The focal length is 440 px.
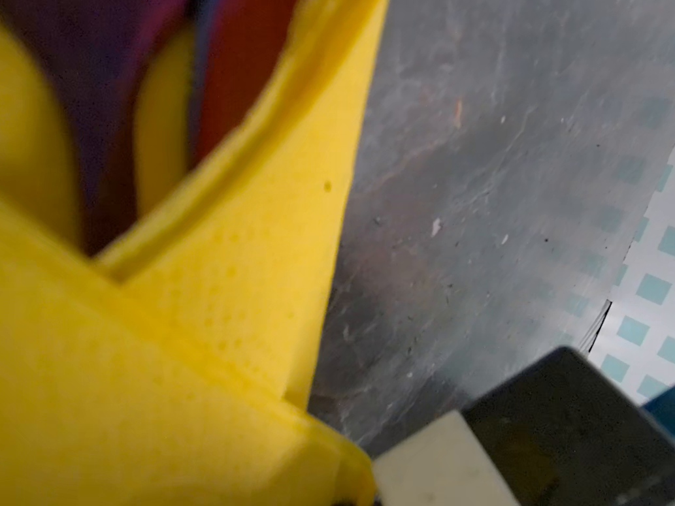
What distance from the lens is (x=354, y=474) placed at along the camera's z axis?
86 mm

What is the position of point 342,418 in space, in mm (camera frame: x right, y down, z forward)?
(2, 39, 106)

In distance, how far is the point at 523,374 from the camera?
0.08 meters

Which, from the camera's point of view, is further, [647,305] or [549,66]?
[647,305]

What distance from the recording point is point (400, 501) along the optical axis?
7.3 cm

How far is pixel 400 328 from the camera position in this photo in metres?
0.11

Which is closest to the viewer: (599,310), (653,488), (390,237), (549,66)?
(653,488)

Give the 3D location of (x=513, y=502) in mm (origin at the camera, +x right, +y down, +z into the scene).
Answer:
(27, 36, 65)

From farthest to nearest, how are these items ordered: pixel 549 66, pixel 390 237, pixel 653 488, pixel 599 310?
pixel 599 310
pixel 549 66
pixel 390 237
pixel 653 488

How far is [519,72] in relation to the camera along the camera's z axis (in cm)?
10.9

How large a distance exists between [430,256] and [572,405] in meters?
0.05

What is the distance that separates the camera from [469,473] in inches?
2.80

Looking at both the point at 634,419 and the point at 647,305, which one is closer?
the point at 634,419

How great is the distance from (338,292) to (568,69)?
10.3 cm

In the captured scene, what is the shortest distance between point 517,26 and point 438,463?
8.8 cm

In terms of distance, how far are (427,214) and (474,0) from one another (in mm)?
40

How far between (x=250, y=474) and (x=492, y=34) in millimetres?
91

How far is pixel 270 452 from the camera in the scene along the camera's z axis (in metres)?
0.07

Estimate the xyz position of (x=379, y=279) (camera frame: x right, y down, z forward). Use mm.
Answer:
(9, 6, 95)

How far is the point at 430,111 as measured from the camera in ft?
0.28

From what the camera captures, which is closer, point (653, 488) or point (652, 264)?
point (653, 488)

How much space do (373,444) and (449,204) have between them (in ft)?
0.23

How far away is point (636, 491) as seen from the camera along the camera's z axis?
0.193 feet
